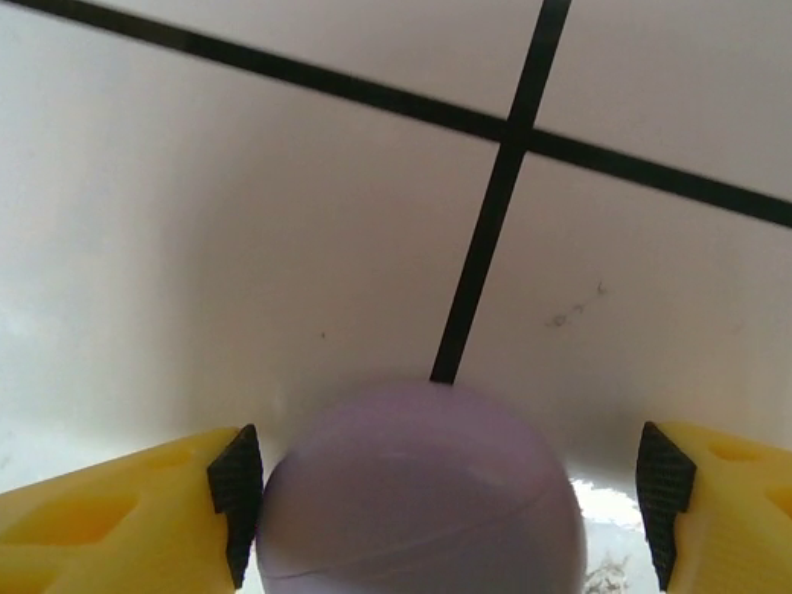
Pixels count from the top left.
whats the distance gripper tips -> the round lilac charging case near 419,495
(in centimeters) Answer: about 0.9 cm
